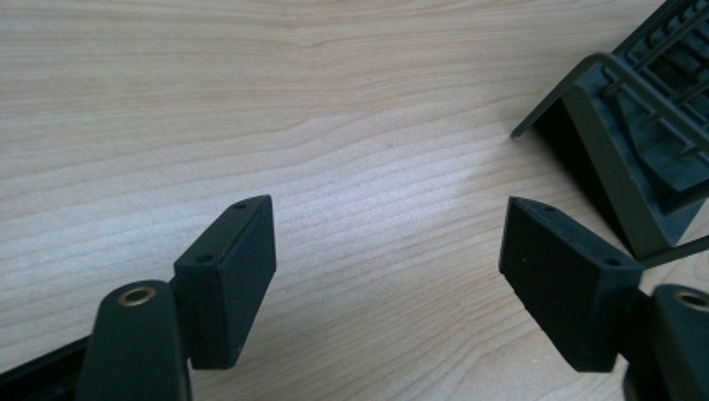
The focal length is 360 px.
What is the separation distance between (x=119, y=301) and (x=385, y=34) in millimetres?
200

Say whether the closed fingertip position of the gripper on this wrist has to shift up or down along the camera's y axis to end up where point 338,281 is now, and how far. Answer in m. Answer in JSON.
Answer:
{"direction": "down", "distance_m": 0.023}

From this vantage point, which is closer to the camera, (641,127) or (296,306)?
(296,306)

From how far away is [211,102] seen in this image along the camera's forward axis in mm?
161

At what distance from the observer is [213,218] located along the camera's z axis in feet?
0.451

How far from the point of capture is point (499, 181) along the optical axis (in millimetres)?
184

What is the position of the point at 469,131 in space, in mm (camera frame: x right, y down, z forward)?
(61, -37, 194)

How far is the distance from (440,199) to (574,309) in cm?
10.0

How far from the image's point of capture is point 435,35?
226mm

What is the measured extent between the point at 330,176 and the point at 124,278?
0.279 ft

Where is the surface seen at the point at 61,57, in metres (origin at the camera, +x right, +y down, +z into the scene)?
(-0.124, -0.061, 0.152)

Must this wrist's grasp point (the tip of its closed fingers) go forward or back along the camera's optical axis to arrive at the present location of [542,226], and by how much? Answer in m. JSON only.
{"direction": "back", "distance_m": 0.032}

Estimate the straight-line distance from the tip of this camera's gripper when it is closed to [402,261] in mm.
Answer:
41

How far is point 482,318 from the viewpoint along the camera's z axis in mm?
147

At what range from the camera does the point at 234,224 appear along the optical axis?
3.17 inches

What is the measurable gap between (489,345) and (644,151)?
0.116 m

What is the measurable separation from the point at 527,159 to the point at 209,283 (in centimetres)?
18.1

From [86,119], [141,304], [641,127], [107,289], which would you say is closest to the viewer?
[141,304]

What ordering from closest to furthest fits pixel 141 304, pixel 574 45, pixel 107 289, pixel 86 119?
1. pixel 141 304
2. pixel 107 289
3. pixel 86 119
4. pixel 574 45

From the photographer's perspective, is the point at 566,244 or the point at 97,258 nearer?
the point at 566,244

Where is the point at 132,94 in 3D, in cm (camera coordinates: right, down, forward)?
(-9.4, -4.5, 15.3)

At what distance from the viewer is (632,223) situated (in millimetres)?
174

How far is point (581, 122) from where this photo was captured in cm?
17.0

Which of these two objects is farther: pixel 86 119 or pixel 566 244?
pixel 86 119

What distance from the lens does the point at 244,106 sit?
0.165 metres

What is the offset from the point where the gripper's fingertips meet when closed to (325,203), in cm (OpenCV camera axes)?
(-2.2, -0.7, 3.9)
